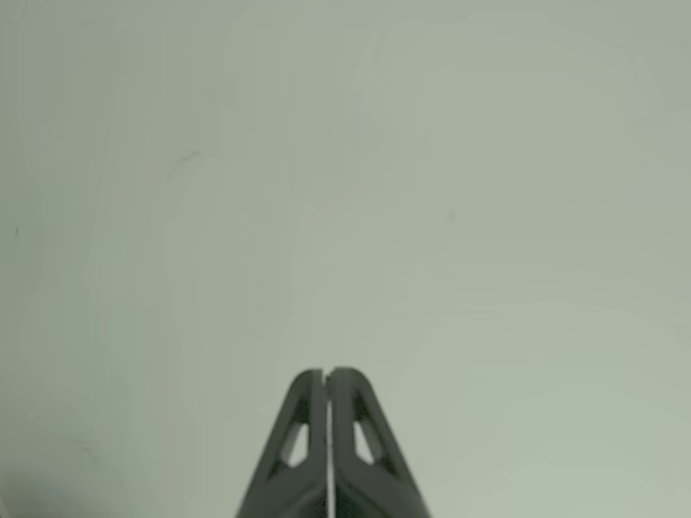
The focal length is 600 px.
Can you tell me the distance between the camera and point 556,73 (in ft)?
1.706

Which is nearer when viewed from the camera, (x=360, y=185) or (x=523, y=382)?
(x=360, y=185)

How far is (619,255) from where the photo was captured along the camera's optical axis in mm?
588

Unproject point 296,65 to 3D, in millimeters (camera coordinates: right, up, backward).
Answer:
(-41, 159, -514)

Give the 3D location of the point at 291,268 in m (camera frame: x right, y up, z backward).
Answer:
(-0.053, -0.010, -0.592)

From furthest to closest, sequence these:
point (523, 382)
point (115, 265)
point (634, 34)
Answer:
1. point (523, 382)
2. point (115, 265)
3. point (634, 34)

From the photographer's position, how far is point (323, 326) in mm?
620

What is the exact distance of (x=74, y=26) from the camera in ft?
1.630

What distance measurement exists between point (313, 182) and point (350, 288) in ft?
0.376

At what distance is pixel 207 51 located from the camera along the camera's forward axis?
1.666ft

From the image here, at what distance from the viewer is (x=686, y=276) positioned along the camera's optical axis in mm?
596

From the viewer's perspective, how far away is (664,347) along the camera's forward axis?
632 millimetres

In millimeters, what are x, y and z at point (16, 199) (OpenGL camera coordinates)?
(-312, 57, -557)

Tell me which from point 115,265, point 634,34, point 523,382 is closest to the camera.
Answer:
point 634,34

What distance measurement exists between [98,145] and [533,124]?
0.383m

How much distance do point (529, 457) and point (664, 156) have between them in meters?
0.366

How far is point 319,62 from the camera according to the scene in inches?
20.24

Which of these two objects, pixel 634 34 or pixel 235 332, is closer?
pixel 634 34

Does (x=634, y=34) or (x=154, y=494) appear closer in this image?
(x=634, y=34)

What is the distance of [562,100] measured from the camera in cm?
52.8

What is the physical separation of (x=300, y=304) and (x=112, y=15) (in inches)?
11.94

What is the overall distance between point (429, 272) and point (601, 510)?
0.417 meters

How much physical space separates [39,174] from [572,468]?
66.9 centimetres
